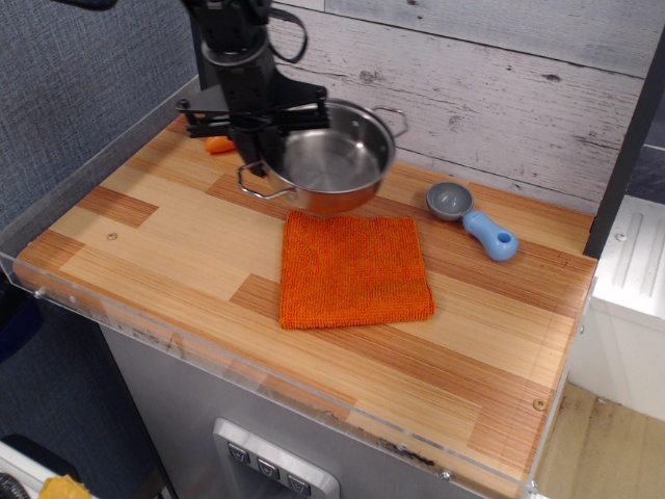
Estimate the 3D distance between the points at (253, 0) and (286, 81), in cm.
8.3
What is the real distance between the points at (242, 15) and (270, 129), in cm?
8.8
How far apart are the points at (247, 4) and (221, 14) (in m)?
0.017
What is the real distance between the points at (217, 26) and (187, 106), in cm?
7.6
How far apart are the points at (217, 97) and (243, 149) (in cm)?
4.0
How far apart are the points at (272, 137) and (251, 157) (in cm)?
2.7
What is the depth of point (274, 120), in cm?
43.0
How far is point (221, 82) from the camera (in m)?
0.400
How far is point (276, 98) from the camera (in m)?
0.421
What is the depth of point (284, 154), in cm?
45.0
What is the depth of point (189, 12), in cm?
36.9
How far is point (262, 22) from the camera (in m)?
0.371
